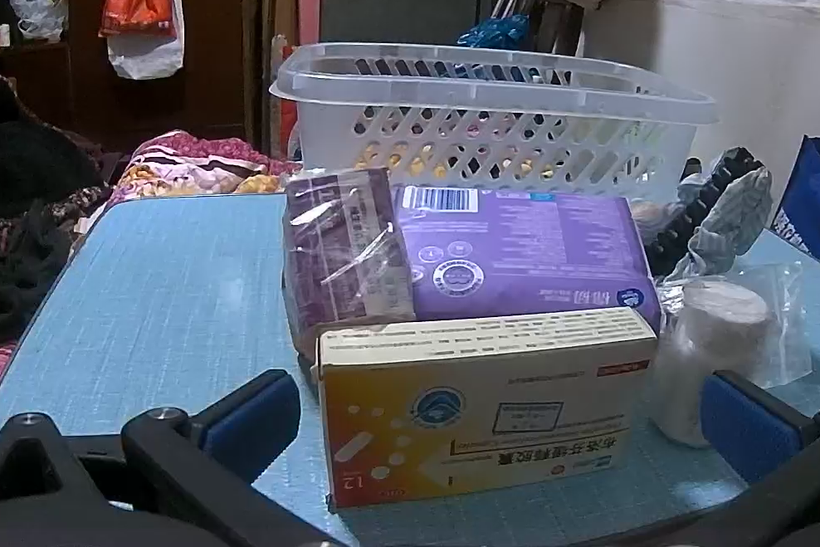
Looking at a see-through print of this image from behind, is the purple pack to the right or left of the dark purple wrapped packet at pixel (346, 255)? Answer: left
Which of the two gets the smaller horizontal pixel coordinate, the purple pack or the white bottle at pixel (700, 352)? Answer: the purple pack
If someone said the dark purple wrapped packet at pixel (346, 255) is to the right of the white bottle at pixel (700, 352) in this photo, would they be wrong? Answer: yes
Viewed upside down, would the white bottle at pixel (700, 352) look higher in the photo than the purple pack? Answer: yes
